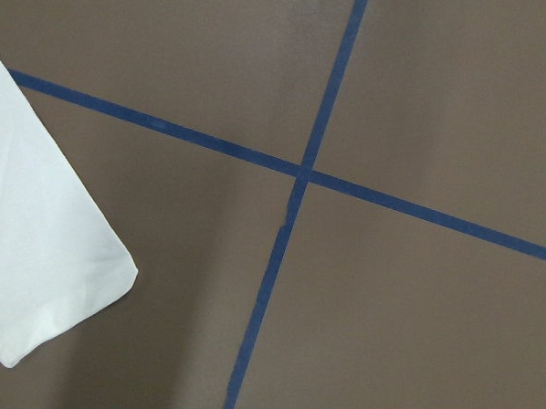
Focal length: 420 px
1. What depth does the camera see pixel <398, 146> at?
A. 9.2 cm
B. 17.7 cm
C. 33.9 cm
C. 33.9 cm
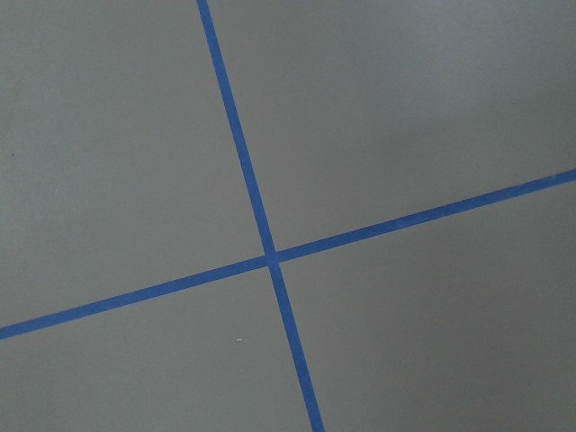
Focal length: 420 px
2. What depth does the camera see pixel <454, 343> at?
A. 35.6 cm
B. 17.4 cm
A. 35.6 cm
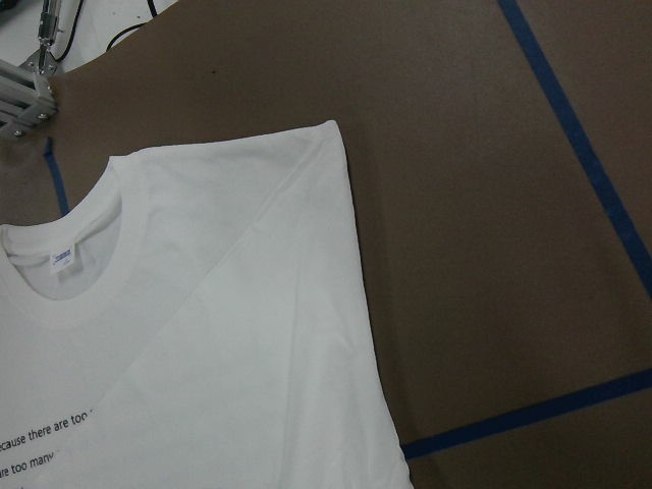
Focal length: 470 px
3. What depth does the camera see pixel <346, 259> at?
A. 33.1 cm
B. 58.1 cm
A. 33.1 cm
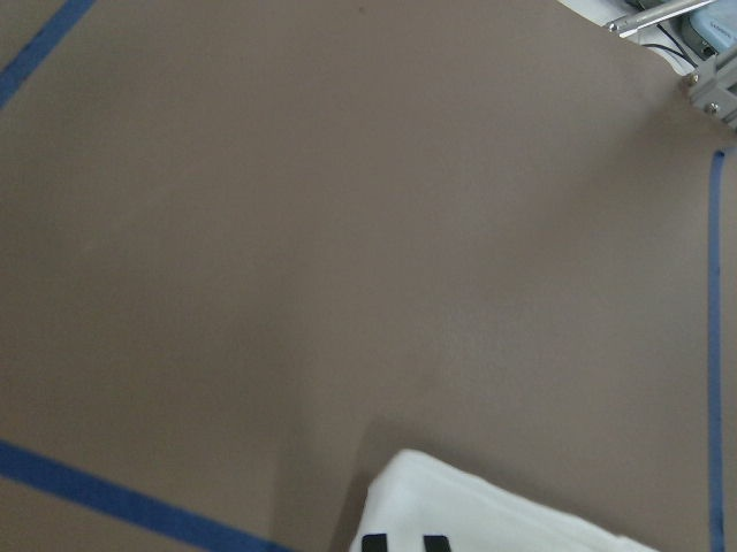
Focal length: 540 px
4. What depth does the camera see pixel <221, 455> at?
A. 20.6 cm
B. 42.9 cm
A. 20.6 cm
